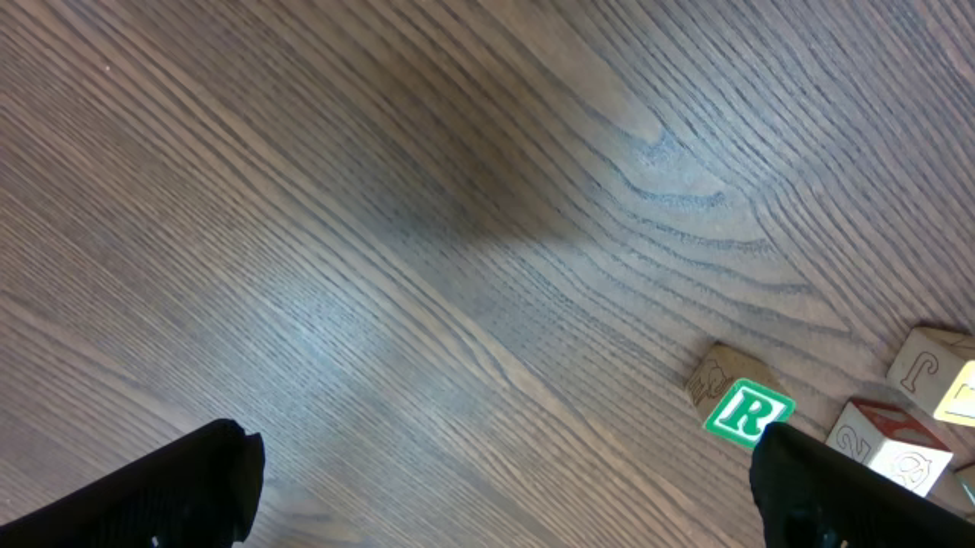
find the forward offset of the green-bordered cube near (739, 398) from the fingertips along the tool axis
98 millimetres

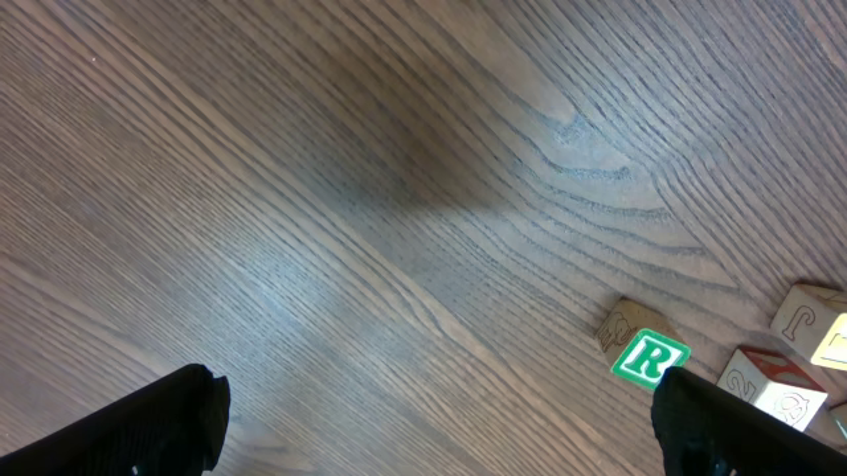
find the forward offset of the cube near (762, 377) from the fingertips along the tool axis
97 millimetres

